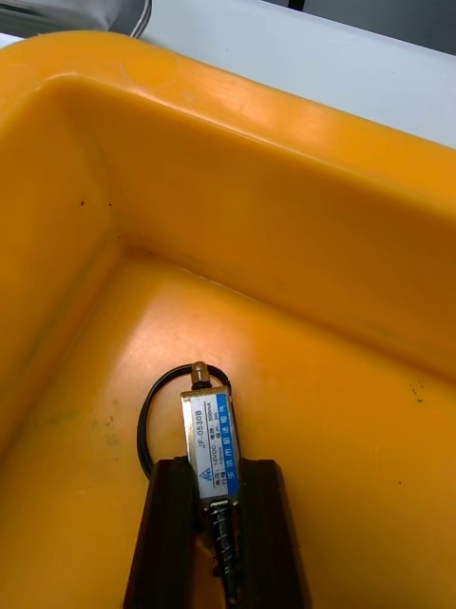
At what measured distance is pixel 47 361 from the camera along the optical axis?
0.378ft

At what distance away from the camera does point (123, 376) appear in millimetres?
119

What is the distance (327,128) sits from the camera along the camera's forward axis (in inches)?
2.78

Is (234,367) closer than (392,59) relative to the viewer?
Yes

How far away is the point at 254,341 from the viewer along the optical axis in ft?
0.406

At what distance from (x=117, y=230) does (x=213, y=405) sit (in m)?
0.063

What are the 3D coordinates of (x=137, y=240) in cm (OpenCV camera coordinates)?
(-2.8, -1.9, 12.8)

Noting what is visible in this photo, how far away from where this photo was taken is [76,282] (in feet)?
0.373

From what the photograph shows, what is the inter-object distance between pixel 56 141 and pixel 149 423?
82 millimetres

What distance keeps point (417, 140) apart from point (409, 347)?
0.215ft

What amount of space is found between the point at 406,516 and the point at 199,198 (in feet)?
0.345

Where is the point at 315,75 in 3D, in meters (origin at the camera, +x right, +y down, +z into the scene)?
(0.045, -0.101, 0.171)

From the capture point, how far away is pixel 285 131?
0.070 metres

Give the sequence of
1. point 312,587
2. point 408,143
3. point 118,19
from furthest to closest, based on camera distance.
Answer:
1. point 118,19
2. point 312,587
3. point 408,143

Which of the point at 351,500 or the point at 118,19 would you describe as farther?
the point at 118,19

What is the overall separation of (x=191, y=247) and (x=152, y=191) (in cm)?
2.4

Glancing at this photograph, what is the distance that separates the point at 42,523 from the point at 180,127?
0.111 metres

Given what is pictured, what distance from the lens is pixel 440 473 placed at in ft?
0.358

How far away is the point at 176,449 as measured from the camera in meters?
0.112

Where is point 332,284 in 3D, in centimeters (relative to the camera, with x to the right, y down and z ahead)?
(3.1, -0.3, 10.1)

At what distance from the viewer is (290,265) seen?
10.2 centimetres

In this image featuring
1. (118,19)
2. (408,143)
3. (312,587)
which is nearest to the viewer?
(408,143)
